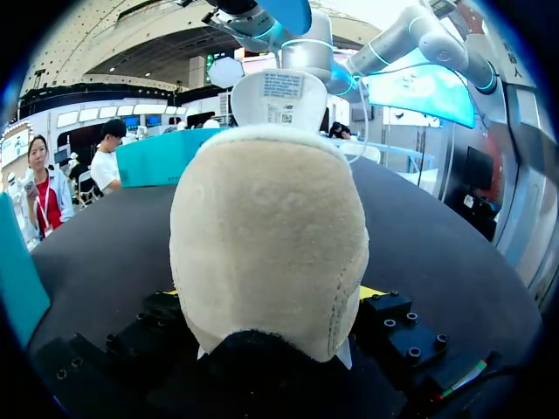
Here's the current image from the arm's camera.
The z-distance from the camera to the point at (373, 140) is 470.2 cm.
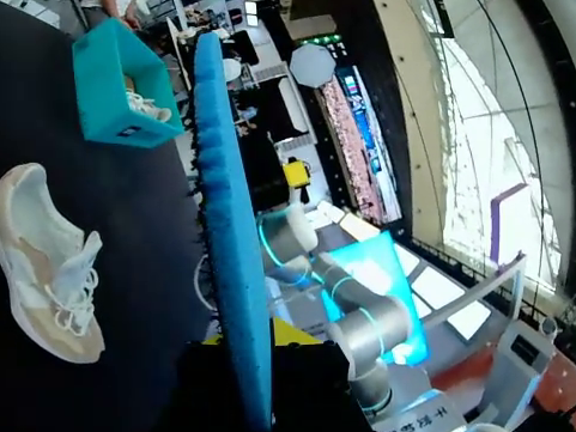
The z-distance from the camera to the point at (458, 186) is 457.2 cm.
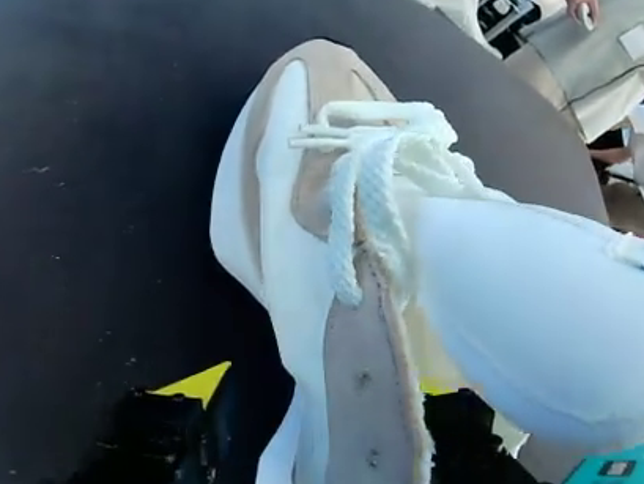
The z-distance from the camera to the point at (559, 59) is 60.5 cm.
